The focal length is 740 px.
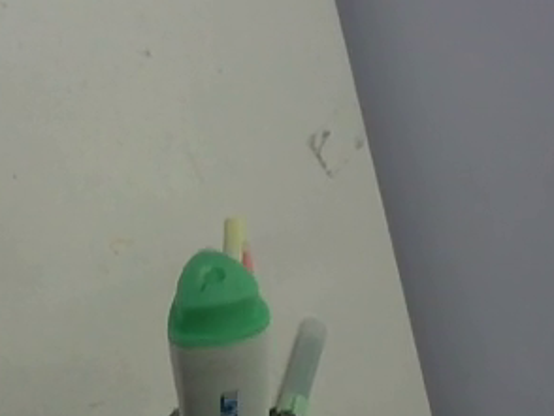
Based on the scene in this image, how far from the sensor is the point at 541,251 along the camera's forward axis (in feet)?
2.389

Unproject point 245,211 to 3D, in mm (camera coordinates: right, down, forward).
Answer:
(-25, 4, 601)

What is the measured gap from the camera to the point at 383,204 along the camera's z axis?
831 mm

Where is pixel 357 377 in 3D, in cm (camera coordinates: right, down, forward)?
(7.3, 15.4, 65.6)

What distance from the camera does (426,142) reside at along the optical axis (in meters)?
0.801

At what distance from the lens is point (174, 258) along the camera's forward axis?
1.734 feet

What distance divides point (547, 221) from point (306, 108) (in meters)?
0.262

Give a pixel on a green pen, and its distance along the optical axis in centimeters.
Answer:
(221, 388), 10.7 centimeters

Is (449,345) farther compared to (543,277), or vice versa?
(449,345)

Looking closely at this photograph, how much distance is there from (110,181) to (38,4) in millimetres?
123

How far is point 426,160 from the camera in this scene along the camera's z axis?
0.801 m

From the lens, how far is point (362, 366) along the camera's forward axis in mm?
665

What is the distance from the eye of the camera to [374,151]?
0.837 m

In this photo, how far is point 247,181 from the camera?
0.613 m

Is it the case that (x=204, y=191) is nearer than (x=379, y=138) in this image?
Yes

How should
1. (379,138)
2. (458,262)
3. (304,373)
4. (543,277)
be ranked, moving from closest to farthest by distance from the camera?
1. (304,373)
2. (543,277)
3. (458,262)
4. (379,138)

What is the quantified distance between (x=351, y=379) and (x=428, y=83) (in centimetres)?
33.5

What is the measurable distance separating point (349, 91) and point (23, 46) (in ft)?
1.239
